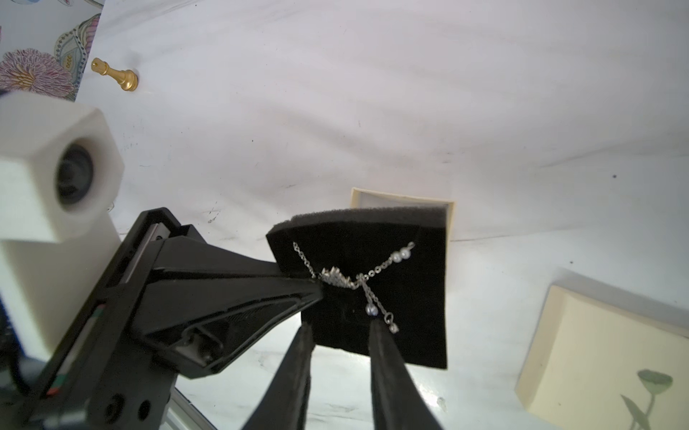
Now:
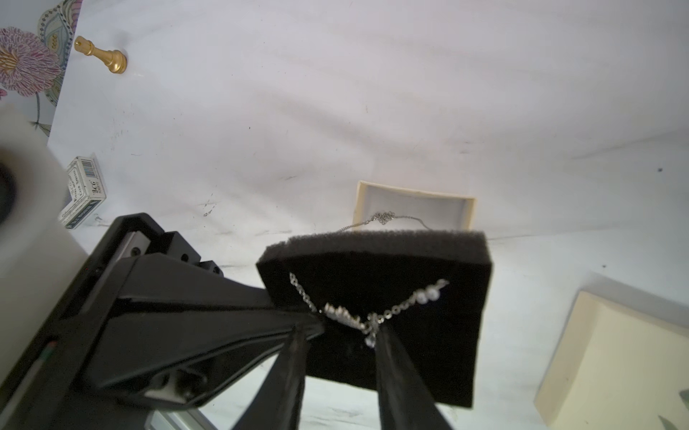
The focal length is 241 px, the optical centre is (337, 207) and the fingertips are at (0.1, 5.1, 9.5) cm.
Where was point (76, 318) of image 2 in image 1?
[119, 286]
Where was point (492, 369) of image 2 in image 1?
[477, 361]
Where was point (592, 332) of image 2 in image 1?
[562, 321]
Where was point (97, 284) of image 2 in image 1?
[130, 263]
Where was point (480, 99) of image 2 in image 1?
[459, 115]
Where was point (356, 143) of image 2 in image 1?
[350, 154]
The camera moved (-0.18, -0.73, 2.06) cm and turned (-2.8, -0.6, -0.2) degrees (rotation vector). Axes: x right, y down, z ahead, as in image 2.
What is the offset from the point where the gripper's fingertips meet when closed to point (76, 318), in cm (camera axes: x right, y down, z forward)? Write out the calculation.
Match in image 1: (119, 286)
Lens distortion: small
With the camera's turn undone = (119, 286) rotated by (2.8, 0.6, 0.2) degrees = (126, 272)
Parallax in x = 126 - 76 = 50 px
Pixels from centre = 126 - 337 = -211 px
Depth = (focal length * move right - pixels from centre * move ahead) / parallax = (241 * (-0.18) - (-211) * 2.06) / 50 = (-43.38 - (-434.66)) / 50 = 391.28 / 50 = 7.8 cm
Right of the camera ≈ -8.5 cm
Down from the camera ≈ 3.4 cm
Offset = (right, down, depth) - fingertips = (-8.5, 3.4, 7.8) - (0.1, 5.1, 9.5) = (-8.6, -1.7, -1.7) cm
Would the fingertips close on that exact spot? no
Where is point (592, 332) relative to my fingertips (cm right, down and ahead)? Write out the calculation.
Match in image 1: (562, 321)
Lens distortion: small
With the camera's turn undone = (562, 321) rotated by (2.8, 0.6, 0.2) degrees = (561, 309)
Parallax in x = 561 - 592 = -31 px
Pixels from centre = 561 - 337 = 224 px
Depth = (focal length * move right - pixels from centre * move ahead) / parallax = (241 * (-0.18) - 224 * 2.06) / (-31) = (-43.38 - 461.44) / (-31) = -504.82 / (-31) = 16.3 cm
Right of the camera ≈ 17.3 cm
Down from the camera ≈ 7.9 cm
Offset = (right, down, depth) - fingertips = (17.3, 7.9, 16.3) - (0.1, 5.1, 9.5) = (17.2, 2.8, 6.8) cm
Would the fingertips close on that exact spot? no
